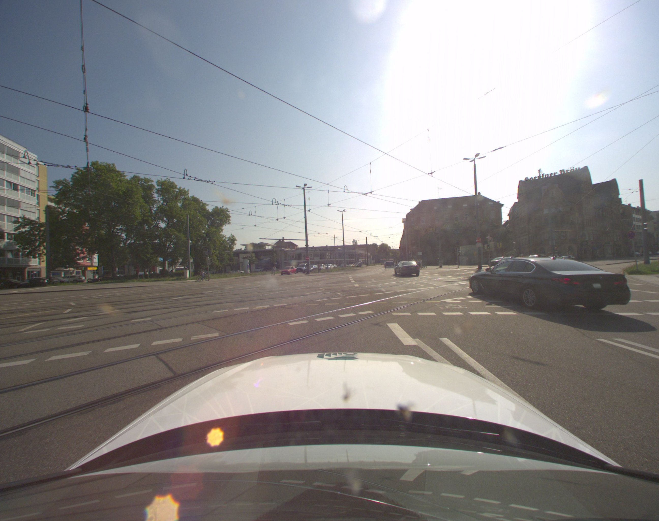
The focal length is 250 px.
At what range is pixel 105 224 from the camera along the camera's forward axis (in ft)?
128

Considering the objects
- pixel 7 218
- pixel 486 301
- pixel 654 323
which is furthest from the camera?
pixel 7 218

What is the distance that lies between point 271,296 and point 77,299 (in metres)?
13.4

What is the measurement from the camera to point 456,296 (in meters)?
9.53

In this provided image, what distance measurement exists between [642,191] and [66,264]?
2551 inches

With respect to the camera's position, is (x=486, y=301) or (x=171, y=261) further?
(x=171, y=261)

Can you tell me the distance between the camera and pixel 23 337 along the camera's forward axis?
19.7 feet

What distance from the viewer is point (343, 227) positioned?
198 ft

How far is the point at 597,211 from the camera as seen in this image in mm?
76197

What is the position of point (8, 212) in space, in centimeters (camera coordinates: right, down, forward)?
(-5093, -714, 3854)

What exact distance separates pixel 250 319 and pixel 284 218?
14.7 m

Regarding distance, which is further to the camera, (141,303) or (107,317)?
(141,303)

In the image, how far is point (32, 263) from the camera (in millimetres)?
42586

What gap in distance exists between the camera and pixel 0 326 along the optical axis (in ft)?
24.9

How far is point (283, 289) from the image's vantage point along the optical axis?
615 inches

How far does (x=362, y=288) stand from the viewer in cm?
1438

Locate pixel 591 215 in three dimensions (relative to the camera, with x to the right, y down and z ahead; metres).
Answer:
(76.17, -12.83, 72.94)

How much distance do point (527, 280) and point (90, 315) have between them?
1462 cm

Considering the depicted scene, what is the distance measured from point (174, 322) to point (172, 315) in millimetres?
1424

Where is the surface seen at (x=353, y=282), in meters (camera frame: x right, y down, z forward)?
(1.46, 1.79, 19.05)

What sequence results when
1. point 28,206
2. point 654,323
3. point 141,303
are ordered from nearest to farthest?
point 654,323 < point 141,303 < point 28,206

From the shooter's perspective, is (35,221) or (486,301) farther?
(35,221)

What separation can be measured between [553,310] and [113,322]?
41.6ft
